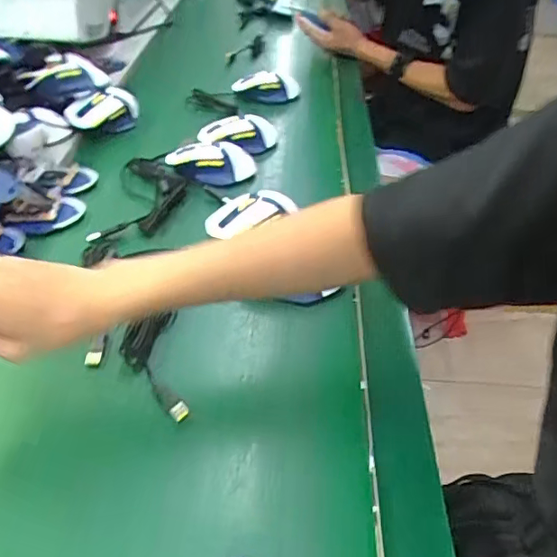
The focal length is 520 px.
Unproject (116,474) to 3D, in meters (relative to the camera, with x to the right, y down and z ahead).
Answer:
(-0.150, 0.182, 0.484)

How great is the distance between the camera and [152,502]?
48.8 centimetres

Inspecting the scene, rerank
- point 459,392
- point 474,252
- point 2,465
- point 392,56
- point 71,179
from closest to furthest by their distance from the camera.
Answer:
point 474,252 → point 2,465 → point 71,179 → point 392,56 → point 459,392

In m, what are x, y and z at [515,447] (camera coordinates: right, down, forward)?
(0.561, 0.401, 1.237)

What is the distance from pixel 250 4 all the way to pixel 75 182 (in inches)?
32.43

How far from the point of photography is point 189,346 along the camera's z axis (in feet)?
1.578

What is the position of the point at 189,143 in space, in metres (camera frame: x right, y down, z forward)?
(-0.124, -0.188, 0.728)

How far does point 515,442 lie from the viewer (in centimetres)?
124.4

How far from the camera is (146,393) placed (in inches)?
18.83

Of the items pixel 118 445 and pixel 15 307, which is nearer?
pixel 15 307

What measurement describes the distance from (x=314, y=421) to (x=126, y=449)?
17.6 cm

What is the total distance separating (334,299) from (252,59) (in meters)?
0.710

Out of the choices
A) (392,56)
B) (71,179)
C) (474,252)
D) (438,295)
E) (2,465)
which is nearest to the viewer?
(474,252)

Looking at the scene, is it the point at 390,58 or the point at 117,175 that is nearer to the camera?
the point at 117,175

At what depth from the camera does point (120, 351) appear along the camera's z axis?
466 millimetres

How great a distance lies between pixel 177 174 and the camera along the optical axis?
70.0 cm

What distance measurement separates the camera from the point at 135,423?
0.483 metres

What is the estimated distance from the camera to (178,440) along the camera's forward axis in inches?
19.18

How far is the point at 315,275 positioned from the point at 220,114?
1.767ft

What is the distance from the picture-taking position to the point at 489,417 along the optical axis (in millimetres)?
1310

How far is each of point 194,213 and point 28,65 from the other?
0.440 m

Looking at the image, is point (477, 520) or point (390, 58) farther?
point (390, 58)

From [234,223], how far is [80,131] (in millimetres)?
325
